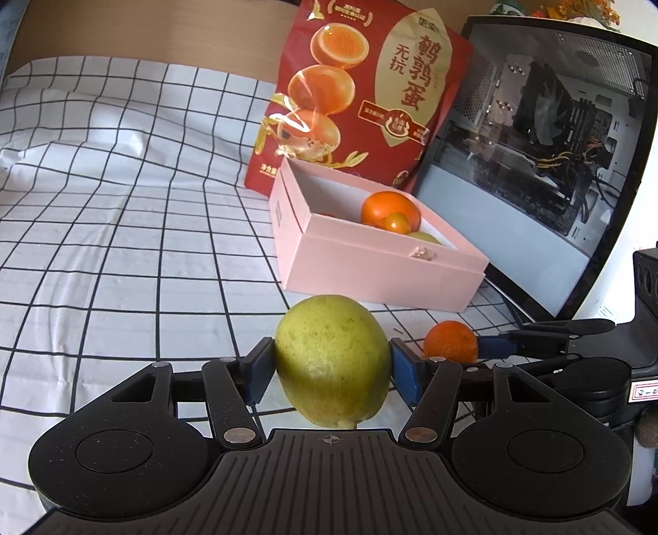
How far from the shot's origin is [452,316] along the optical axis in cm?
29.7

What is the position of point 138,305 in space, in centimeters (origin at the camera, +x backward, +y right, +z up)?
(-16.9, -12.2, -2.2)

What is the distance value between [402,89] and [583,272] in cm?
32.6

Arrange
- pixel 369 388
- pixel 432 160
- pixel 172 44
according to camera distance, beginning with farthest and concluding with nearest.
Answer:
pixel 432 160
pixel 172 44
pixel 369 388

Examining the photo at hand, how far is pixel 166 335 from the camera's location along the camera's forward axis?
0.524 feet

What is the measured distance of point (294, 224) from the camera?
239 mm

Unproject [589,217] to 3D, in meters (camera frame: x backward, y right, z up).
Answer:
(-0.322, 0.377, 0.077)

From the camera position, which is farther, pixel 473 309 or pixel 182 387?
pixel 473 309

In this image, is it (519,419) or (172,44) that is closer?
(519,419)

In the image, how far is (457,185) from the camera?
0.426 metres

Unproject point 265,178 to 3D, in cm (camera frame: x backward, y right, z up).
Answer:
(-41.1, -8.8, 13.0)

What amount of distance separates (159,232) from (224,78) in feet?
0.880

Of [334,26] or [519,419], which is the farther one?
[334,26]

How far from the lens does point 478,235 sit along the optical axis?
1.287 feet

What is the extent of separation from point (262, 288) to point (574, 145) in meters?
0.483

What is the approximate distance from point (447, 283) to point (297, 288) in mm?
142

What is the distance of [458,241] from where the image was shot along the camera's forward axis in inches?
13.01

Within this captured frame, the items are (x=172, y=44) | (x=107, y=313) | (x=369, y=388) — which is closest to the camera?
(x=369, y=388)

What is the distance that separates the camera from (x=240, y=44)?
13.62 inches

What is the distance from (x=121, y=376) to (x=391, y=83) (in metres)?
0.428

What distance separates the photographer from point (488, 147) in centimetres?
42.1

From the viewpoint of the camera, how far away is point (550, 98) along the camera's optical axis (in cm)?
30.9

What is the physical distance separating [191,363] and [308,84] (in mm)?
355
